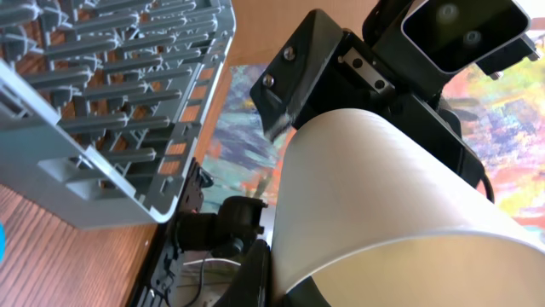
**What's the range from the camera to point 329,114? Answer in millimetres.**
130 mm.

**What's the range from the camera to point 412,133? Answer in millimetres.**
173 mm.

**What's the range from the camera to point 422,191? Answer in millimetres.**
72 mm.

